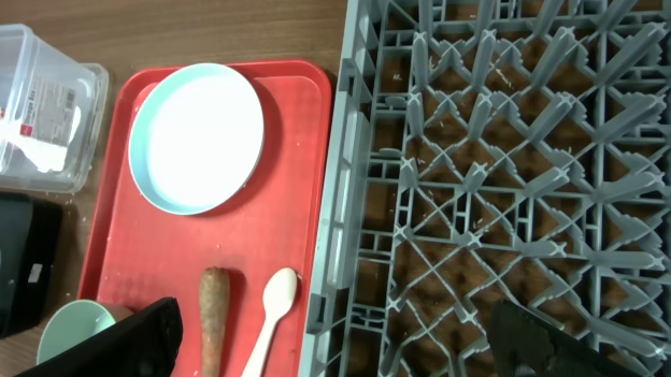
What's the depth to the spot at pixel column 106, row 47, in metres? Measured from the camera, the spot at pixel column 106, row 47 is 0.50 metres away.
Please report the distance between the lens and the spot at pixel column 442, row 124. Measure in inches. The distance between the lens and the spot at pixel column 442, row 124 is 14 inches.
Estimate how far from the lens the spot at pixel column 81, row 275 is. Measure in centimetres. The range from the camera to the spot at pixel column 81, row 275 is 43 centimetres.
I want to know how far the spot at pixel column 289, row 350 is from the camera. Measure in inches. From the lens, the spot at pixel column 289, row 350 is about 14 inches away.
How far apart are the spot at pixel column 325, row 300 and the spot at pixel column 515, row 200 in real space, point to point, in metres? A straight line from the spot at pixel column 325, row 300 to the spot at pixel column 515, row 200 would be 0.19 metres long.
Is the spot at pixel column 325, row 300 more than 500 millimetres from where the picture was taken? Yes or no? no
